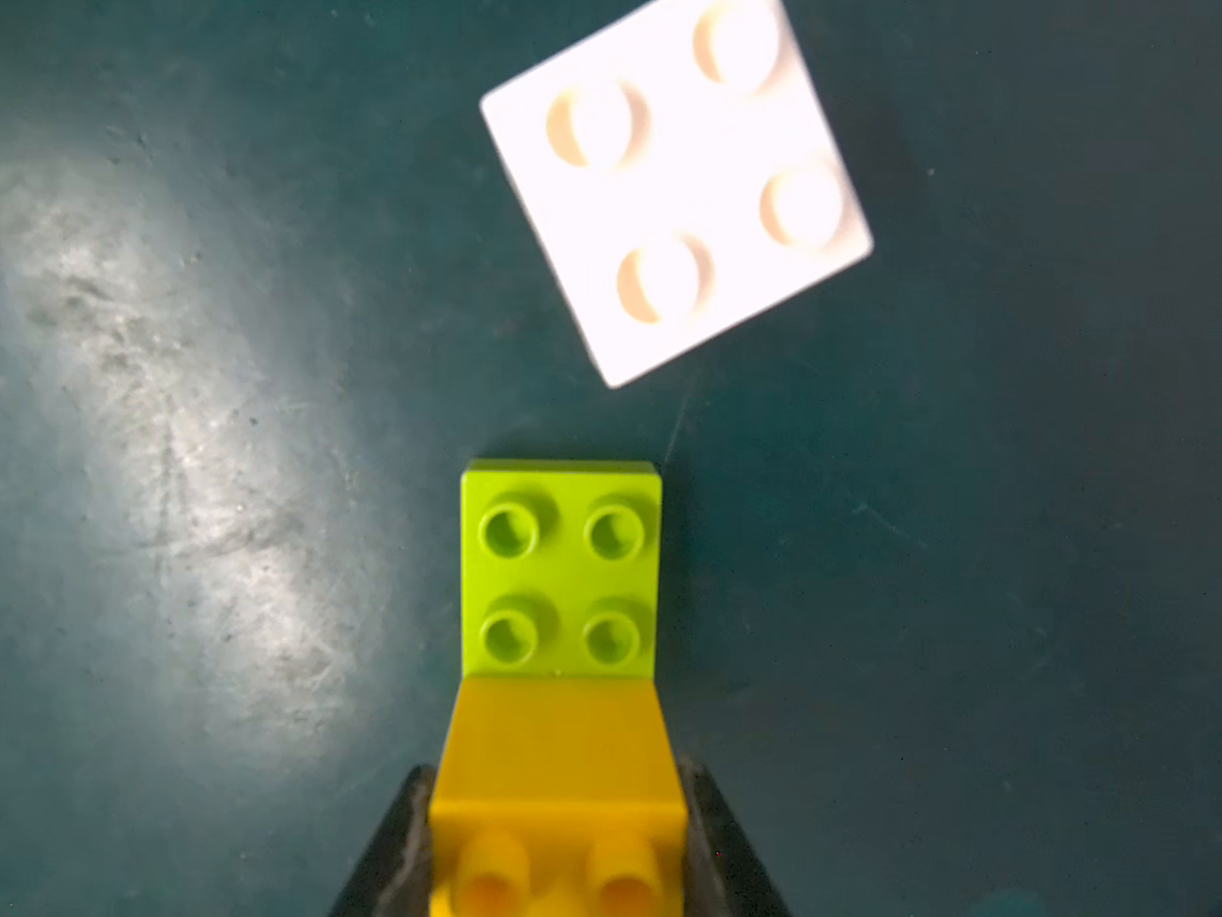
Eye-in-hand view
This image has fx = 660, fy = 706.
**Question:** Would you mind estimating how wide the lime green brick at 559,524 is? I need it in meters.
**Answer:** 0.031 m

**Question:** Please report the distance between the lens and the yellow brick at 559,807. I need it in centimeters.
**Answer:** 7.9 cm

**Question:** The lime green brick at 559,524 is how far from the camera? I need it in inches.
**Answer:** 4.1 in

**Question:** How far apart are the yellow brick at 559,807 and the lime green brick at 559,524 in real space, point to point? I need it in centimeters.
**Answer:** 3.8 cm

